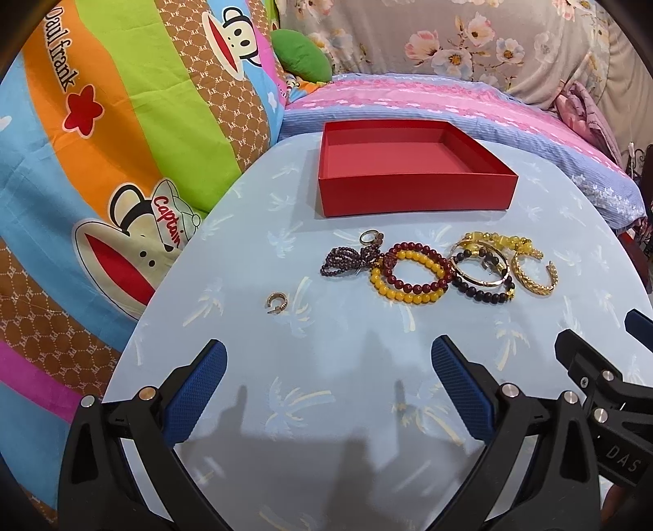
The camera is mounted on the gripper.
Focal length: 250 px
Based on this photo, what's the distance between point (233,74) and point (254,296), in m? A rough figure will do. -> It comes to 0.43 m.
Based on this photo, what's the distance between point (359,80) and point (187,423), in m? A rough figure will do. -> It comes to 1.21 m.
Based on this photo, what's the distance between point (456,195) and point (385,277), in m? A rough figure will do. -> It comes to 0.13 m.
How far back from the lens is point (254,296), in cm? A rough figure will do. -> Depth: 22 cm.
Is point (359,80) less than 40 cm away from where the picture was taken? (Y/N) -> N
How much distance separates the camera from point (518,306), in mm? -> Roughly 172 mm.
